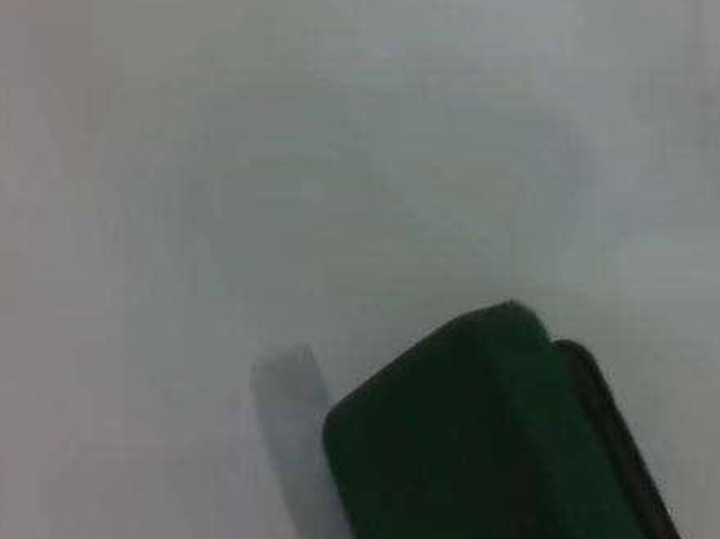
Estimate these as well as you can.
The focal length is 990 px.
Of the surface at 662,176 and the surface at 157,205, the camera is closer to the surface at 157,205.
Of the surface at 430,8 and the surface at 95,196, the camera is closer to the surface at 95,196.
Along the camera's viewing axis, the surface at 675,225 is 32 centimetres out.
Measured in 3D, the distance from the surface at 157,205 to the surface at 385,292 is 7 centimetres.
